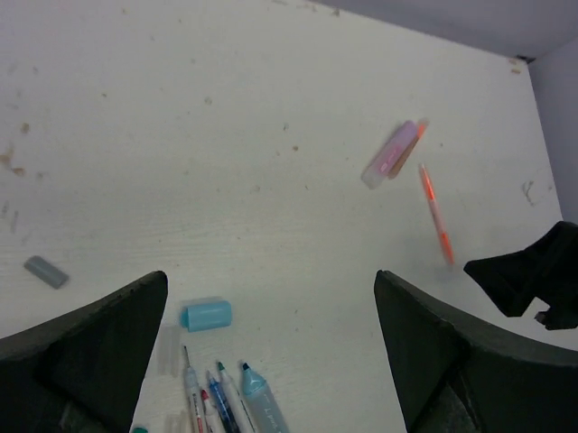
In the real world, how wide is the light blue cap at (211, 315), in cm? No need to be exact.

Approximately 2 centimeters.

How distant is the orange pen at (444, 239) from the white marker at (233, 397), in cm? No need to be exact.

~34 centimeters

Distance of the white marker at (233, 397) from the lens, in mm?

Its depth is about 318 millimeters.

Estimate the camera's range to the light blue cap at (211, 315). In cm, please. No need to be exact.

31 centimeters or so.

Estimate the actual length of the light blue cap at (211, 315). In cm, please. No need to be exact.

5 centimeters or so.

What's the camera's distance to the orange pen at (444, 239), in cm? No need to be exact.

48 centimeters from the camera.

